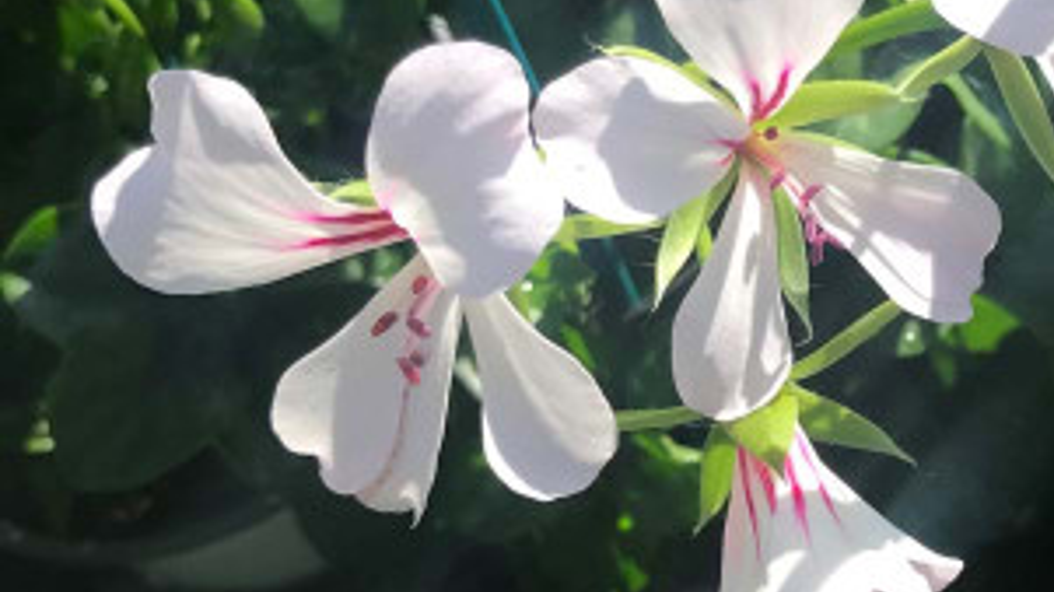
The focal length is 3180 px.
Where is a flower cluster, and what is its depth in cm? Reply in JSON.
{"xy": [723, 180], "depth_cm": 28.8}
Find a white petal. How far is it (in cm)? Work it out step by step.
Location: (218, 197)
Edges: (117, 166), (404, 236)
Apparent span = √((404 - 117)² + (236 - 166)²) = 295 px
True span ≈ 2.6 cm
Depth = focal length · true span / apparent span = 3180 · 2.6 / 295 = 28.0 cm
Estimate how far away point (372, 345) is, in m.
0.29
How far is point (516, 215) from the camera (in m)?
0.26
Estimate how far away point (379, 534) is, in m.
0.38
